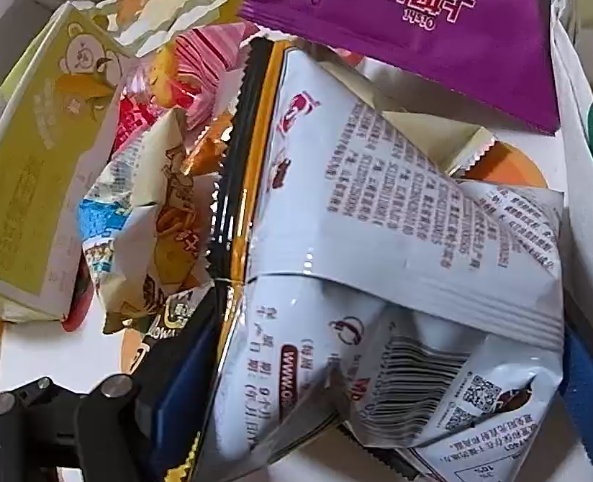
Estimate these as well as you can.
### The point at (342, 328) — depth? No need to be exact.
~8 centimeters.

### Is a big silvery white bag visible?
Yes.

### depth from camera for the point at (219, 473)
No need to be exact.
~9 centimeters.

